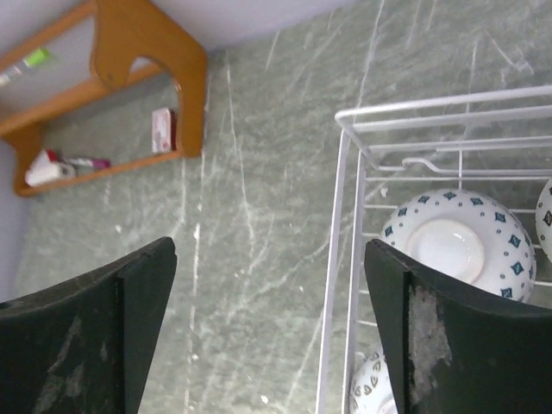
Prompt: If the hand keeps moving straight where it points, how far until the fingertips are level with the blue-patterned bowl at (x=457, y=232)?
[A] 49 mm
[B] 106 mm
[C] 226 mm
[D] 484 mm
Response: A

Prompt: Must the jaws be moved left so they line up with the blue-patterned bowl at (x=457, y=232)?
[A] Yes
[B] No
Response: B

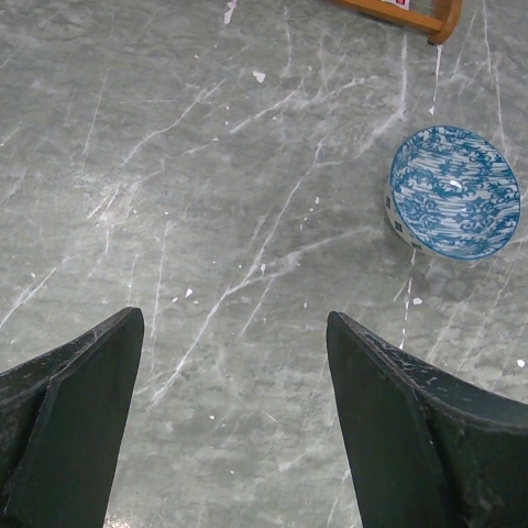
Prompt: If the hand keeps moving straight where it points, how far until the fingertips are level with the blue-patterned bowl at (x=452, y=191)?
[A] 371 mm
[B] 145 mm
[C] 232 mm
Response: C

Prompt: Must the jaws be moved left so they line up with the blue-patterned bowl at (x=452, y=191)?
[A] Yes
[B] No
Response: B

